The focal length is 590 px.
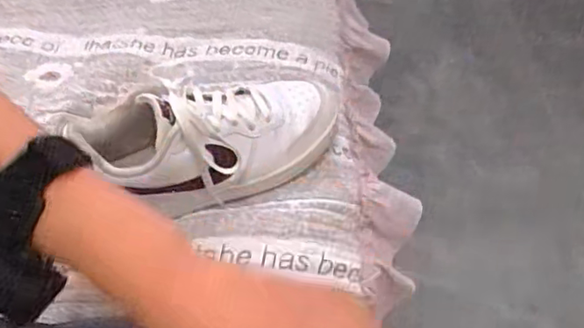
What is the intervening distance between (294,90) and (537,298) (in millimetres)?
579

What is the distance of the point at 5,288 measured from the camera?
319mm

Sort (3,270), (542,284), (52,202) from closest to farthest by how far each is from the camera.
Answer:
(52,202) → (3,270) → (542,284)

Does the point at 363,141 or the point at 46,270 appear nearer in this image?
the point at 46,270

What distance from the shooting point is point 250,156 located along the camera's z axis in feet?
1.67

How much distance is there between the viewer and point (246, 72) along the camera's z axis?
620 millimetres

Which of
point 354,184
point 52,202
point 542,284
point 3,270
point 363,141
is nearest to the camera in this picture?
point 52,202

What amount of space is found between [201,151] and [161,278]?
0.20m

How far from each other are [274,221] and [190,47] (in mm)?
237

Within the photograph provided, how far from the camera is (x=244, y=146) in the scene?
0.51 meters

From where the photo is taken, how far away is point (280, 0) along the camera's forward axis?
2.309 feet

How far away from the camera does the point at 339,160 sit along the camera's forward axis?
58.9cm

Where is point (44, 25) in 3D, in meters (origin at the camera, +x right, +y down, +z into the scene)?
(-0.283, -0.158, 0.673)

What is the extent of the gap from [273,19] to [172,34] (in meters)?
0.12

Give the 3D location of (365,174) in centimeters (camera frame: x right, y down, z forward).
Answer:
(7.2, 1.1, 58.1)

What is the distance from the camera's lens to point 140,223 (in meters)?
0.28

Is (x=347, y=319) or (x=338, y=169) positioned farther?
(x=338, y=169)

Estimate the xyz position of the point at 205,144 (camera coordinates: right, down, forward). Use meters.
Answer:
(-0.070, -0.016, 0.478)

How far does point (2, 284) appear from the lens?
0.32 metres

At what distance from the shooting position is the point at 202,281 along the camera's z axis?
0.917 feet

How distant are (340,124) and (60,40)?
323 mm

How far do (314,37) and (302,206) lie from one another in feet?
0.80

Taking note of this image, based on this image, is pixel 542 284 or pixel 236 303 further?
pixel 542 284
